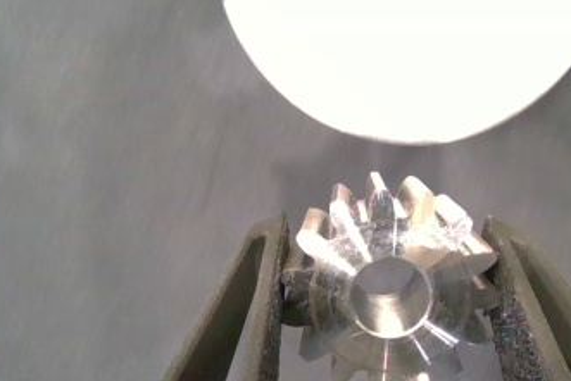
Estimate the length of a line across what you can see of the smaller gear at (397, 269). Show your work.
Real size: about 3.8 cm
Endpoints: (366, 371), (424, 185)
Size in the image = sqrt((424 - 366)^2 + (371 - 185)^2) = 195 px
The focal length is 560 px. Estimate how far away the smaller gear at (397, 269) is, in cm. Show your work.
Depth = focal length * real size / size in the image = 560 * 3.8 / 195 = 10.9 cm
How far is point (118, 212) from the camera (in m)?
0.207
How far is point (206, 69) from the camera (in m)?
0.201
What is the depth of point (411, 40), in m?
0.197
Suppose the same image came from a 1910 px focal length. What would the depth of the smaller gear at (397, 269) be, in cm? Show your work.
Depth = focal length * real size / size in the image = 1910 * 3.8 / 195 = 37.2 cm
